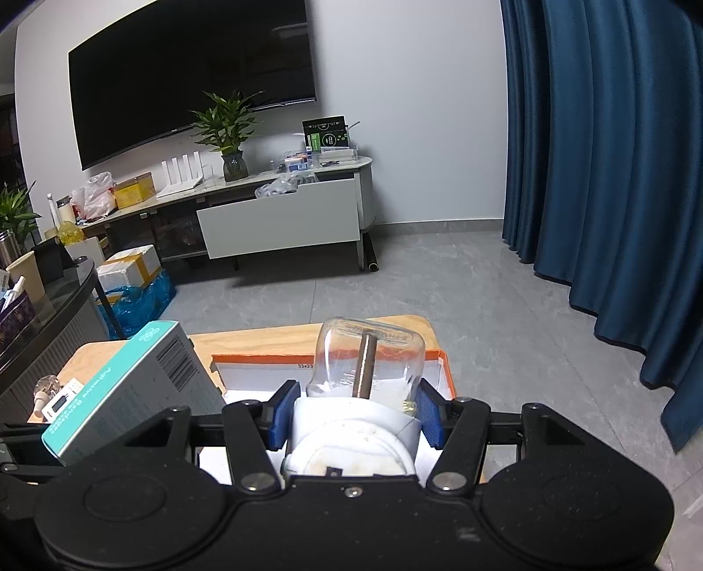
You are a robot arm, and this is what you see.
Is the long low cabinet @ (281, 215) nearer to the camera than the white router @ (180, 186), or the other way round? The long low cabinet.
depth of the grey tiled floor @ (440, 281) ~122.8 centimeters.
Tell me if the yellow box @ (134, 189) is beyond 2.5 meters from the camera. No.
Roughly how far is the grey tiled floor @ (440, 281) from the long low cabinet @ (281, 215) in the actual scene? ~63.7 centimeters.
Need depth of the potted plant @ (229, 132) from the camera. ~109.8 centimeters.
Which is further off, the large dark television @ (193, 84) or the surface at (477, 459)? The large dark television @ (193, 84).
